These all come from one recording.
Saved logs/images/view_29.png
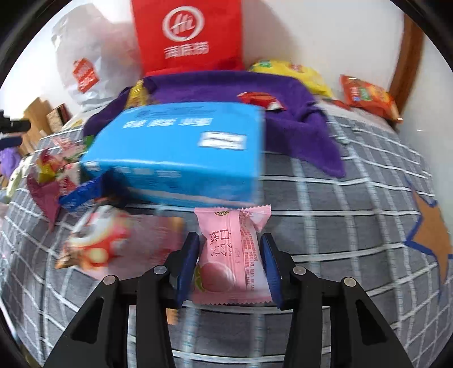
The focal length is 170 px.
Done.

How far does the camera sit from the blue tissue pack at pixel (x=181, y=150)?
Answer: 0.11 m
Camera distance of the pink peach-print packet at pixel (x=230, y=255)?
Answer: 0.10 m
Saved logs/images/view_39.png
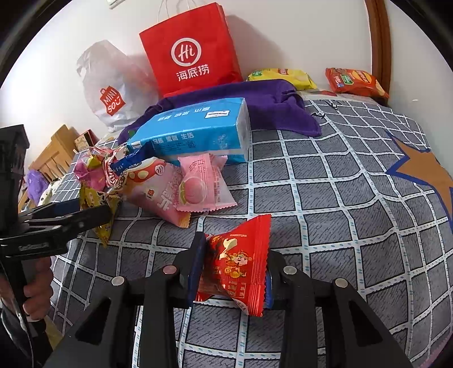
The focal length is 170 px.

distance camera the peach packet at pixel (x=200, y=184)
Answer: 0.15 m
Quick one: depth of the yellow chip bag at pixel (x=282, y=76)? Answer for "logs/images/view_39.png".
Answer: 0.36 m
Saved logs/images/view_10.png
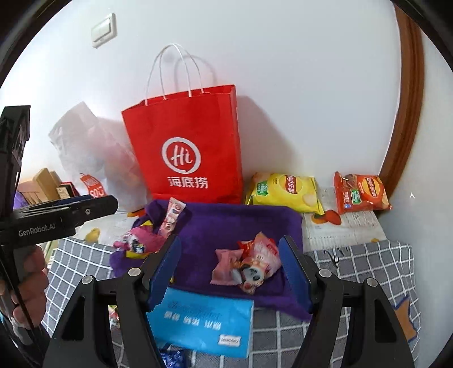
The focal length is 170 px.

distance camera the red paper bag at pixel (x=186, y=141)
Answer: 0.31 m
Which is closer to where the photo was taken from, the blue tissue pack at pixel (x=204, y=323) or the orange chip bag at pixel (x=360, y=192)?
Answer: the blue tissue pack
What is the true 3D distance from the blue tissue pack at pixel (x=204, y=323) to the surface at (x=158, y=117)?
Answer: 0.34 m
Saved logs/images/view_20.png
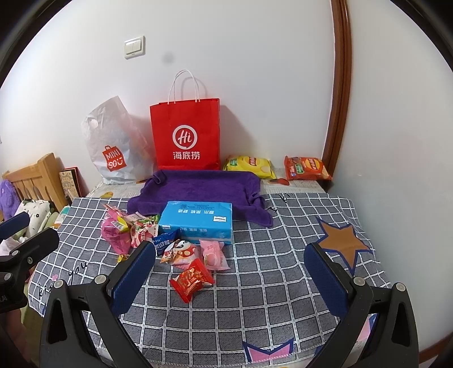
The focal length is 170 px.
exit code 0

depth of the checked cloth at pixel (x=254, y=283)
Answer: 0.28 m
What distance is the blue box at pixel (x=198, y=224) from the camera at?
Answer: 0.34 m
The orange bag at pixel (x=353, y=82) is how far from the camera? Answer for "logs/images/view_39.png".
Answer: 0.31 m
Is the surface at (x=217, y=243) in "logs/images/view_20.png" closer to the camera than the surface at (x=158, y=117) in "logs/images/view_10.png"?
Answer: no
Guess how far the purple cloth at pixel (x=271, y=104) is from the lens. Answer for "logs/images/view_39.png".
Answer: 0.22 m
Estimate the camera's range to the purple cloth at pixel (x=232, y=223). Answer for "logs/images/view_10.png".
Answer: 0.38 m
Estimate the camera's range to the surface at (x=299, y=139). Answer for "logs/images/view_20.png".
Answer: 0.66 m
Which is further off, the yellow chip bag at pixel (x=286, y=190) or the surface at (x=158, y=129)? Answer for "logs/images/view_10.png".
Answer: the yellow chip bag at pixel (x=286, y=190)
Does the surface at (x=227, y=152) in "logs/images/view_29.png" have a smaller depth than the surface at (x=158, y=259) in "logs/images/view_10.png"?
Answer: no
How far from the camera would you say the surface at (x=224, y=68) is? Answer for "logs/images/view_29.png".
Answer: 0.29 m
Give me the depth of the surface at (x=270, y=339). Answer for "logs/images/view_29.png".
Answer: 0.08 m
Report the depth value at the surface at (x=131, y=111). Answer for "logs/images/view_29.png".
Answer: 0.14 m
